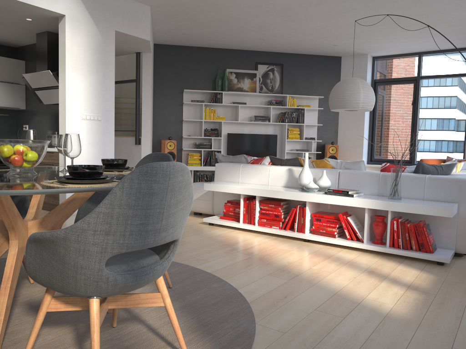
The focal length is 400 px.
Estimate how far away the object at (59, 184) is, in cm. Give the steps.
Opposite edges: (42, 183), (117, 183)
True span ≈ 33.8 cm
Apparent span = 117 - 42 = 75 px
Depth = focal length · true span / apparent span = 400 · 33.8 / 75 = 180.3 cm
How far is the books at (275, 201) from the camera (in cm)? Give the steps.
Opposite edges: (259, 200), (288, 203)
True span ≈ 32.2 cm
Apparent span = √((288 - 259)² + (203 - 200)²) = 29 px
Depth = focal length · true span / apparent span = 400 · 32.2 / 29 = 444.1 cm
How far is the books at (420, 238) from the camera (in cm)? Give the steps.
Opposite edges: (417, 221), (422, 252)
True span ≈ 27.7 cm
Apparent span = √((422 - 417)² + (252 - 221)²) = 31 px
Depth = focal length · true span / apparent span = 400 · 27.7 / 31 = 357.4 cm
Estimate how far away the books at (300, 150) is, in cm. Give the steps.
Opposite edges: (290, 150), (309, 150)
True span ≈ 40.5 cm
Apparent span = 309 - 290 = 19 px
Depth = focal length · true span / apparent span = 400 · 40.5 / 19 = 852.6 cm
